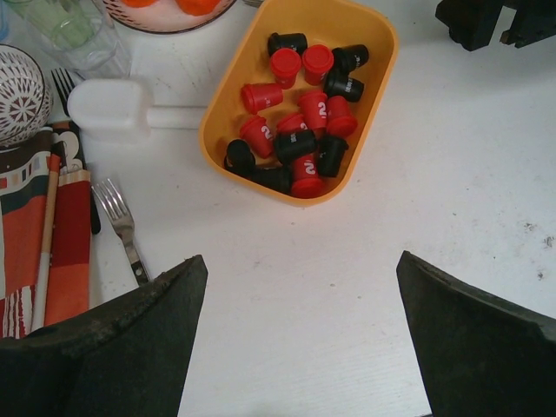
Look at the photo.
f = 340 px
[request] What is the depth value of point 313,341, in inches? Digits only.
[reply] 14.4
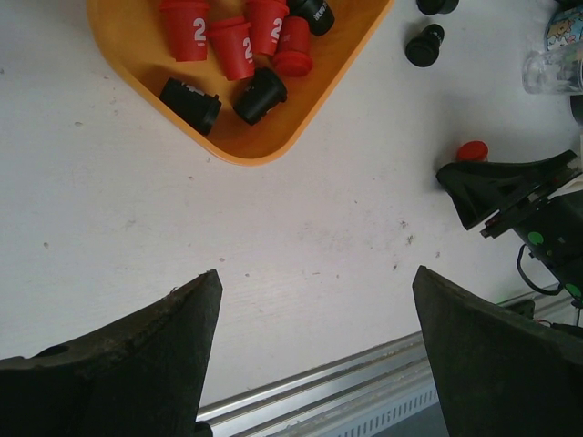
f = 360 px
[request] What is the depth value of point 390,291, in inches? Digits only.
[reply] 18.3
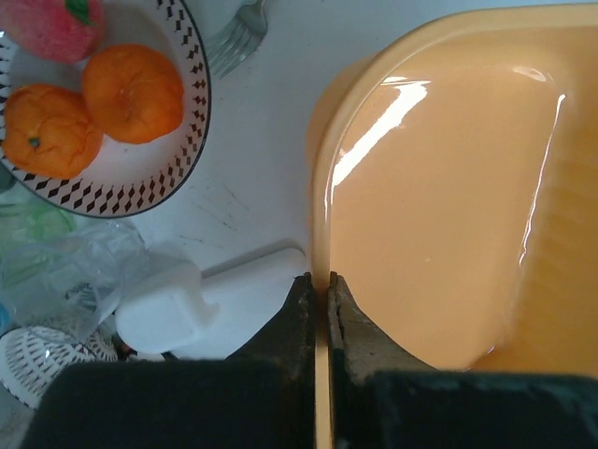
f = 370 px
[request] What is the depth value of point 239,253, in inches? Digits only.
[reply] 13.0
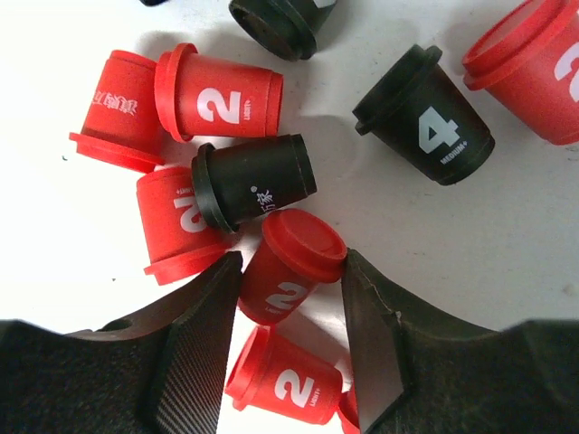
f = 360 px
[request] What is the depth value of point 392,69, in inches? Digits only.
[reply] 4.3
